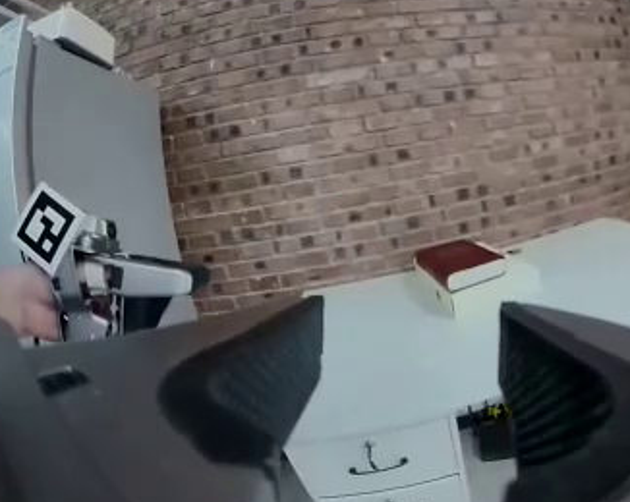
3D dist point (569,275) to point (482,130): 21.8 inches.
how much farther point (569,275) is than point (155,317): 10.3 inches.
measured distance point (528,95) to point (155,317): 46.5 inches.
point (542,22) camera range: 25.1 inches.
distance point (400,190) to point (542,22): 35.3 inches.
